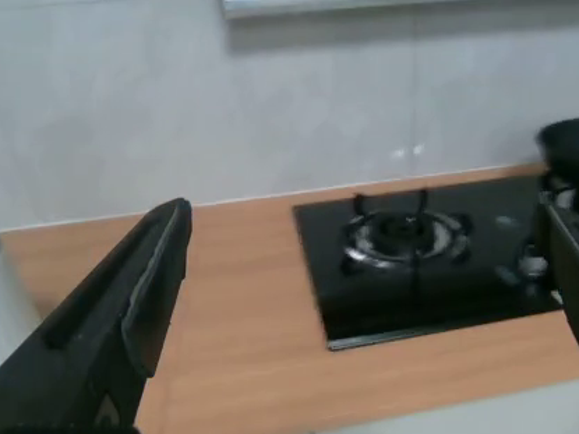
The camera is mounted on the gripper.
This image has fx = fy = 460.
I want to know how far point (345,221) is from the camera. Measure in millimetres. 842mm
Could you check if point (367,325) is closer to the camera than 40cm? no
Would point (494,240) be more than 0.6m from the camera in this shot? yes
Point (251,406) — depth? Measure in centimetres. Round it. 52cm
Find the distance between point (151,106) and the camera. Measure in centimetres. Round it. 90cm
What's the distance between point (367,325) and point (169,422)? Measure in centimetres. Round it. 27cm
